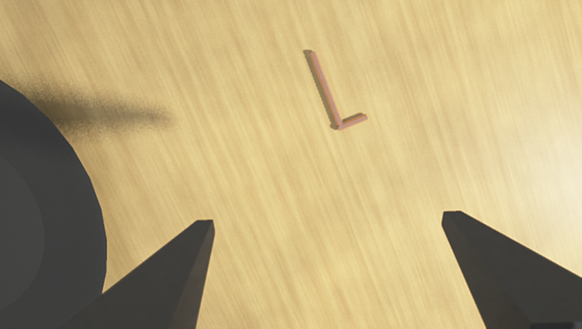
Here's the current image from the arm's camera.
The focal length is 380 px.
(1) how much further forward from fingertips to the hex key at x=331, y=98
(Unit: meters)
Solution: 0.101 m
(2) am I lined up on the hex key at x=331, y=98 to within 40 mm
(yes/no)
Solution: Yes
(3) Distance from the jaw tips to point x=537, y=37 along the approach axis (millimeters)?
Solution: 118 mm
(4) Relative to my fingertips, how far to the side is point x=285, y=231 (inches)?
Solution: 0.7 in to the left
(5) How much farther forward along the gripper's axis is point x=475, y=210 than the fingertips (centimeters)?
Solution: 8.4 cm
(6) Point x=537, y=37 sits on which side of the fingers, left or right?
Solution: Right
